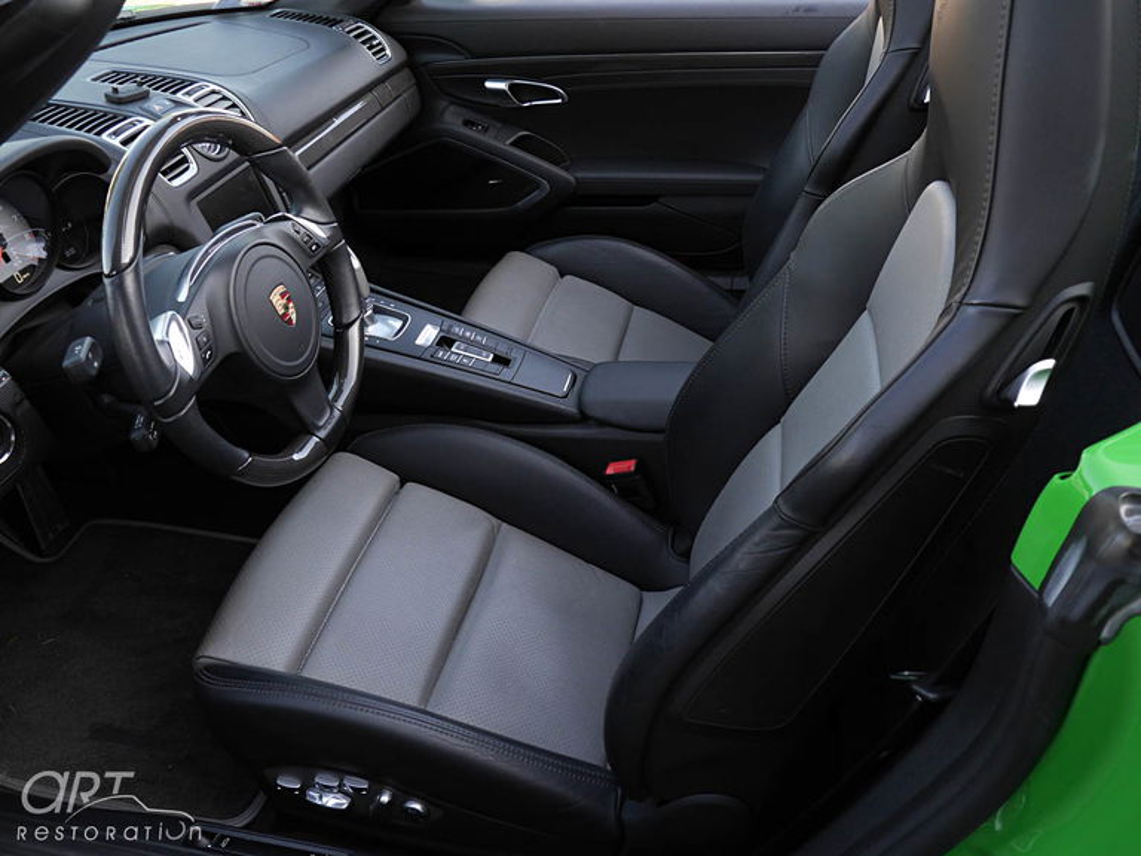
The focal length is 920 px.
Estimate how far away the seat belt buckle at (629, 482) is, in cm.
127.8
